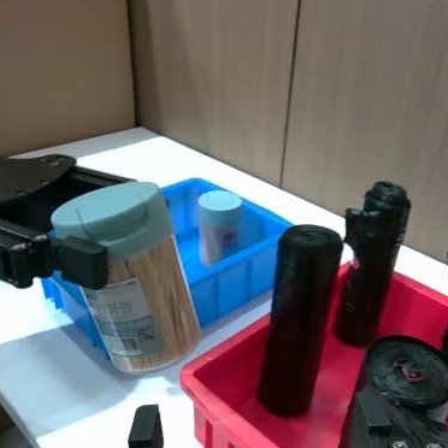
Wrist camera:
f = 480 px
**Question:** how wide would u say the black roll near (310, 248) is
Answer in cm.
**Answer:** 3.9 cm

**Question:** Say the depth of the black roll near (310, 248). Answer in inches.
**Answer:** 12.2 in

